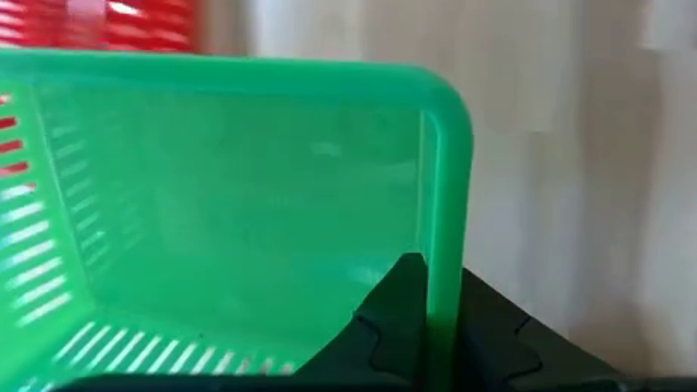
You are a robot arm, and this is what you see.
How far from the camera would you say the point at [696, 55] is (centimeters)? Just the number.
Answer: 24.1
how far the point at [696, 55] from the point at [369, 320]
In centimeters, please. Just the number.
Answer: 26.3
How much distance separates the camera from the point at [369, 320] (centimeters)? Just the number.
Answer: 7.3
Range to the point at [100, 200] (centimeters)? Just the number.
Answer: 18.9
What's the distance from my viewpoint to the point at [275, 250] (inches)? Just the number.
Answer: 6.9
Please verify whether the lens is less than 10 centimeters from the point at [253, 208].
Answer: nope
